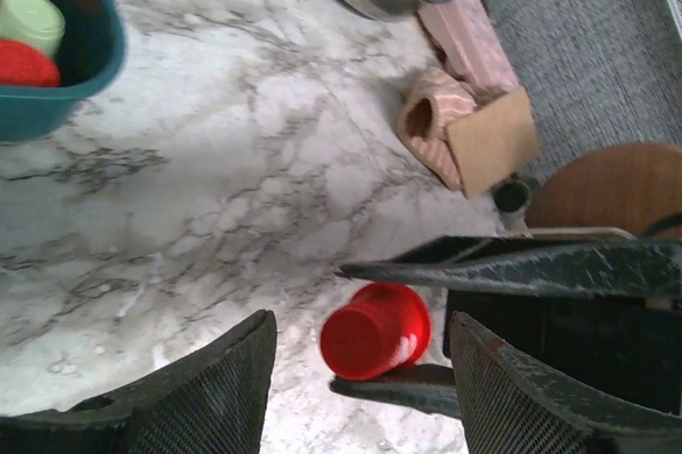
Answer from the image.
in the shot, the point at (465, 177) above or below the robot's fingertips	Above.
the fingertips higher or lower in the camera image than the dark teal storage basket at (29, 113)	Lower.
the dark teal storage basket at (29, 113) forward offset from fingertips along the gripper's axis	4.2 inches.
